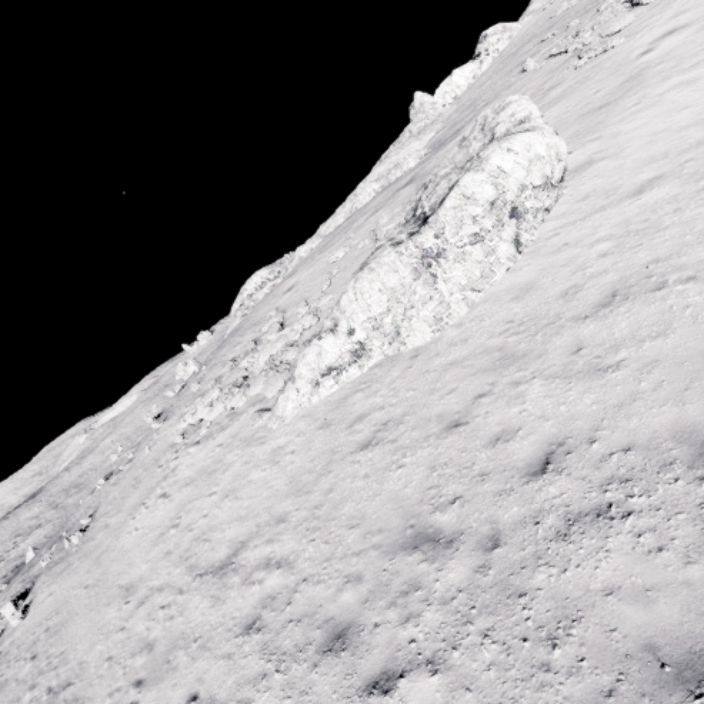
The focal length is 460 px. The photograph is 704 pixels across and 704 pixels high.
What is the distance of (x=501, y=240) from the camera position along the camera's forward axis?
12372 millimetres

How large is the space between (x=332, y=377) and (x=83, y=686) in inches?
357

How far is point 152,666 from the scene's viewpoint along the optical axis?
955cm

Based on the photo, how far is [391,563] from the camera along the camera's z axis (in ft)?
25.6

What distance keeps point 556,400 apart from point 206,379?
17.7 meters

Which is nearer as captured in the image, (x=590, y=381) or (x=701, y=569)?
(x=701, y=569)

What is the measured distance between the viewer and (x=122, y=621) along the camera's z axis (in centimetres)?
1151

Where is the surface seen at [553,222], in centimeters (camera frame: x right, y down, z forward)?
(563, -372, 1297)

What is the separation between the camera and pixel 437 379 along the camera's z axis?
11.0 meters

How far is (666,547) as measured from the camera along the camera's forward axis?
18.3ft

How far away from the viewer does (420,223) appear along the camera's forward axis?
46.0 ft

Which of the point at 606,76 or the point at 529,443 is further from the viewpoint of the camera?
the point at 606,76

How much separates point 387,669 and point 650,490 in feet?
13.5

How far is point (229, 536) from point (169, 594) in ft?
6.11

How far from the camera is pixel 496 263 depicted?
12425 millimetres

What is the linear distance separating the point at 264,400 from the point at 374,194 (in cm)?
1573

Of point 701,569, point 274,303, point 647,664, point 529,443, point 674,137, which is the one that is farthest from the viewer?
point 274,303

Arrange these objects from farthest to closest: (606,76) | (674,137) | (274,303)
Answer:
(274,303) > (606,76) > (674,137)

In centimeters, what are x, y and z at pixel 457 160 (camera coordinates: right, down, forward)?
(419, -774, 1801)

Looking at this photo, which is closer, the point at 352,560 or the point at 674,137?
the point at 352,560

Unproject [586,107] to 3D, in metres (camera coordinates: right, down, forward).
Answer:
(8.57, -9.05, 16.64)

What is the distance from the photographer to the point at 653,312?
8512 millimetres

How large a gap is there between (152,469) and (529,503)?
613 inches
